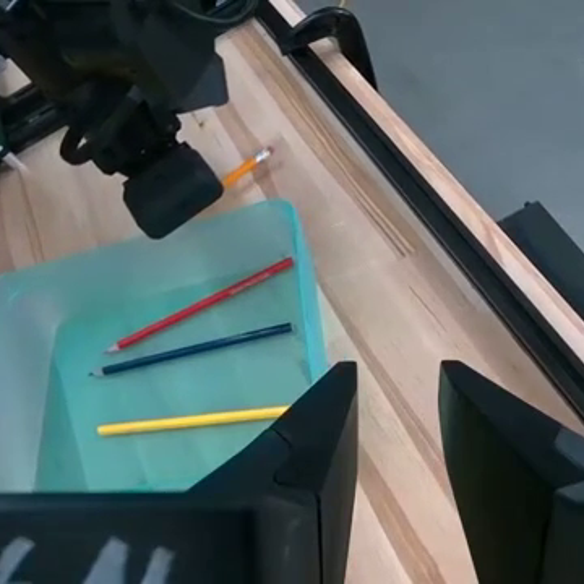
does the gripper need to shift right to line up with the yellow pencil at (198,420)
no
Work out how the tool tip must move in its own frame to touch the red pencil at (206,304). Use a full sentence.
Using the gripper's own axes, the move from the fingertips to the red pencil at (206,304) is 13.4 cm left, 10.6 cm down and 31.1 cm forward.
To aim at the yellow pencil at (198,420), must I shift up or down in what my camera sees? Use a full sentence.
Pointing the TCP at the yellow pencil at (198,420) means moving it in the image down.
